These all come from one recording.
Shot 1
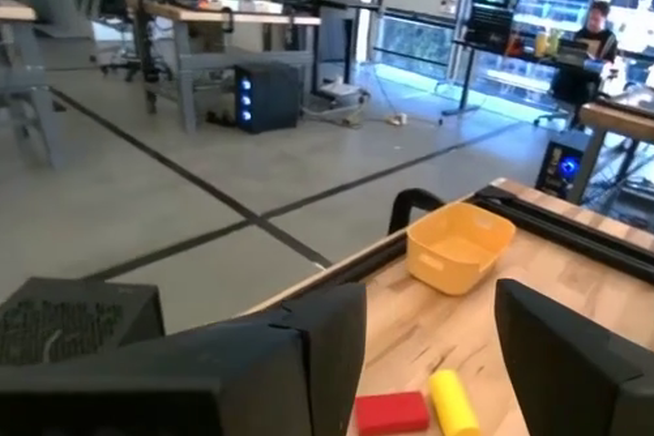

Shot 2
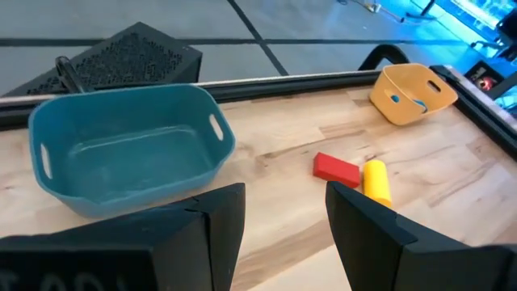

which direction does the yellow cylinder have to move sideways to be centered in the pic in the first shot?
left

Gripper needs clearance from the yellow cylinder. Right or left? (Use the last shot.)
left

